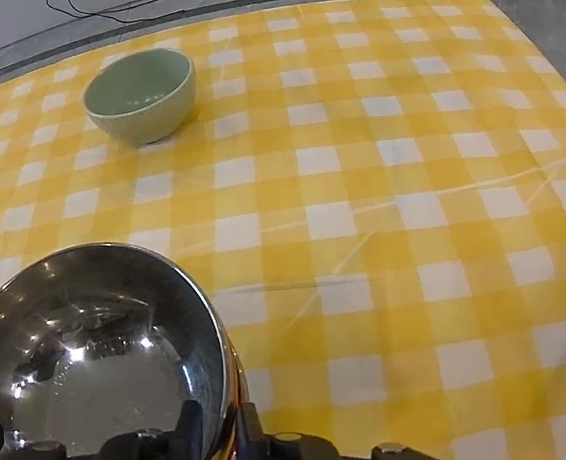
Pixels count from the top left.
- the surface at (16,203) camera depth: 37.0 centimetres
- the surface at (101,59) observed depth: 49.6 centimetres
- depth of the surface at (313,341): 26.7 centimetres
